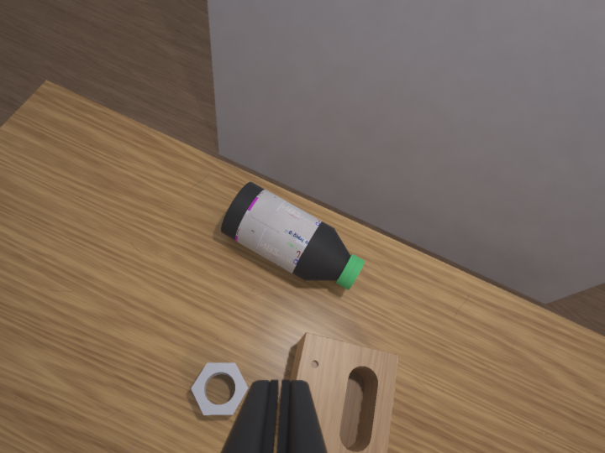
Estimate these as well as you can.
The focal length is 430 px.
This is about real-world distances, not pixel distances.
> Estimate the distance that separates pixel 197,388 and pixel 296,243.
13.8 centimeters
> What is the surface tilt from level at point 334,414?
0 degrees
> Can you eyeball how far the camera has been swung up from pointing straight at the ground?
25 degrees
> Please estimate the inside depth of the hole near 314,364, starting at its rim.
0.3 centimeters
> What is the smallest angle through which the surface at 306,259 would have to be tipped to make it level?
43 degrees
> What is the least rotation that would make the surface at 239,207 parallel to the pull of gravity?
69 degrees
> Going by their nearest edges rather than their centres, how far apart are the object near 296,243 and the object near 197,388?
8.9 centimeters
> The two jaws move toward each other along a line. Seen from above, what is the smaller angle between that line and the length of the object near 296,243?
29 degrees
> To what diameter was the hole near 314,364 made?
0.6 centimeters
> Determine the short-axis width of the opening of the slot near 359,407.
2.4 centimeters
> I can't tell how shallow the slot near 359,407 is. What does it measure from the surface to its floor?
3.9 centimeters
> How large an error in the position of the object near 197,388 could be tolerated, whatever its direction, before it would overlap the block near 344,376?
3.3 centimeters
